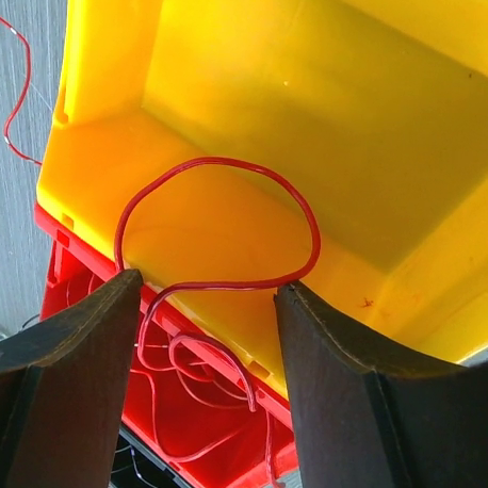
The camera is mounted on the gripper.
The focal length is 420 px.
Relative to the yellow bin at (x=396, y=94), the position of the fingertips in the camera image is lower.
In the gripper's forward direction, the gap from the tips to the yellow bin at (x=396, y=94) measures 4.7 cm.
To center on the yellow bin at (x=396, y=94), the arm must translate right.
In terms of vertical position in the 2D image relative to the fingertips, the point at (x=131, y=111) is further up.
